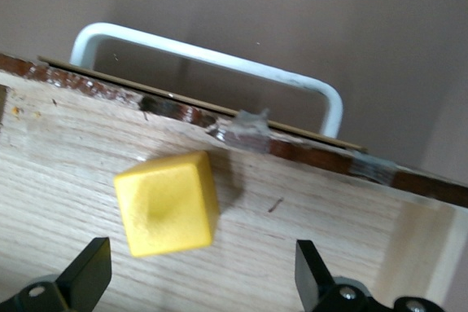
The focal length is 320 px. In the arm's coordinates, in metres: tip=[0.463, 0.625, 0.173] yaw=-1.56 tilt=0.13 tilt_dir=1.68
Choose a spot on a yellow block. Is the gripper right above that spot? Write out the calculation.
Yellow block: pixel (169, 208)
Going straight down, the gripper lands at: (210, 235)
Error right in the picture ≈ -0.023 m
Error up in the picture ≈ 0.015 m
Picture right, in the arm's axes = (cos(yaw), sin(yaw)) = (cos(-1.56), sin(-1.56)) = (0.011, -1.000)
Picture up, in the arm's axes = (-sin(yaw), cos(yaw)) = (1.000, 0.011)
Move = error right · picture right + error up · picture up = -0.023 · (0.011, -1.000) + 0.015 · (1.000, 0.011) = (0.015, 0.023) m
Goal = tip + move = (0.463, 0.625) + (0.015, 0.023) = (0.478, 0.648) m
Length of the move = √(0.015² + 0.023²) = 0.027 m
Lined up (within 0.02 m)? 0.027 ≥ 0.02, so no
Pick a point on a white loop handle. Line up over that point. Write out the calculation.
White loop handle: pixel (95, 32)
Going straight down, the gripper lands at: (210, 235)
Error right in the picture ≈ -0.073 m
Error up in the picture ≈ 0.116 m
Picture right, in the arm's axes = (cos(yaw), sin(yaw)) = (cos(-1.56), sin(-1.56)) = (0.011, -1.000)
Picture up, in the arm's axes = (-sin(yaw), cos(yaw)) = (1.000, 0.011)
Move = error right · picture right + error up · picture up = -0.073 · (0.011, -1.000) + 0.116 · (1.000, 0.011) = (0.115, 0.074) m
Goal = tip + move = (0.463, 0.625) + (0.115, 0.074) = (0.578, 0.699) m
Length of the move = √(0.115² + 0.074²) = 0.137 m
Lined up to begin with (within 0.02 m)? 0.137 ≥ 0.02, so no
